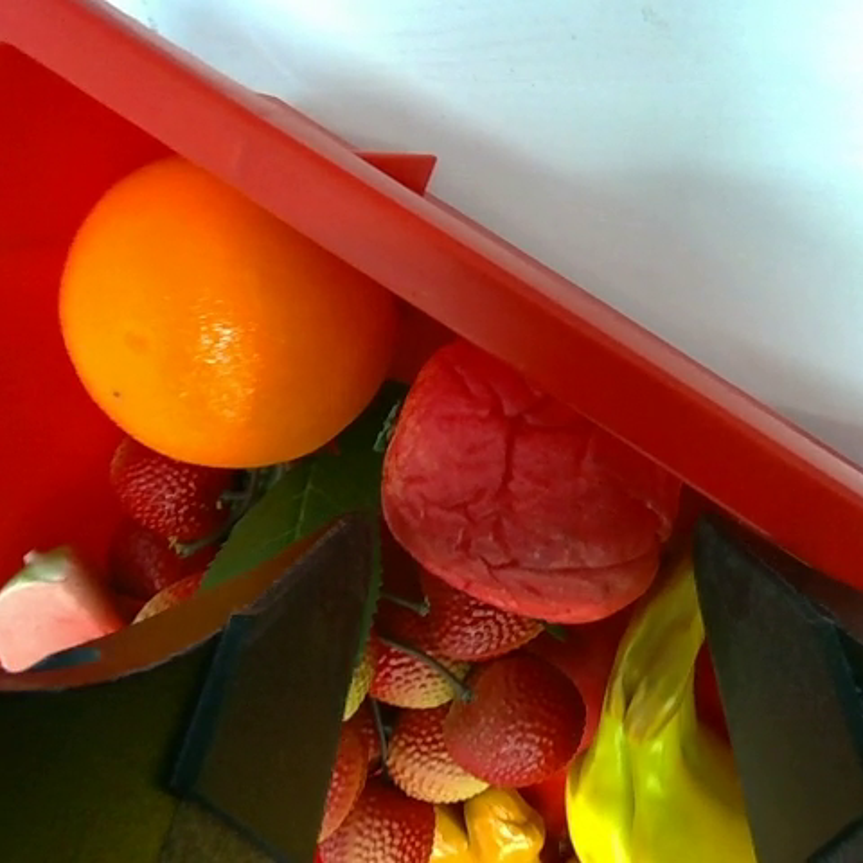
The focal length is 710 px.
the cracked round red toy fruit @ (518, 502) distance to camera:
5.3 inches
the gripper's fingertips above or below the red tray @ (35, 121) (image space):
below
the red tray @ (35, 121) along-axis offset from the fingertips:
2.4 inches
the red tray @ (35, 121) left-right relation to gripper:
left
